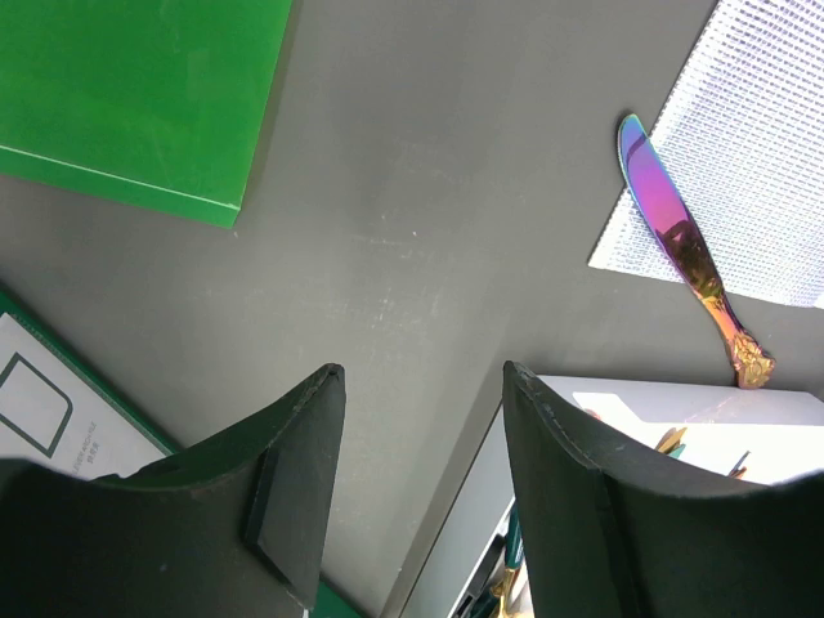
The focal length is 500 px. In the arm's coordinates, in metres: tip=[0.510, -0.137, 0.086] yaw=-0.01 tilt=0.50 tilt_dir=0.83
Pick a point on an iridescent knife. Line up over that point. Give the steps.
Iridescent knife: pixel (667, 218)
Going straight down, the gripper lands at: (370, 286)
Offset right in the image: about 0.137 m
Offset up in the image: about 0.015 m
Image right, in the arm's axes = (cos(yaw), sin(yaw)) = (cos(-0.01), sin(-0.01)) = (1.000, -0.010)
Image up, in the arm's axes = (-sin(yaw), cos(yaw)) = (0.010, 1.000)
Move = offset right * image right + offset up * image up = 0.137 * (1.000, -0.010) + 0.015 * (0.010, 1.000) = (0.137, 0.014) m
New position = tip + move = (0.510, -0.137) + (0.137, 0.014) = (0.647, -0.123) m
Length of the move = sqrt(0.137^2 + 0.014^2) = 0.138 m
Already lined up (within 0.02 m)? 0.138 >= 0.02, so no
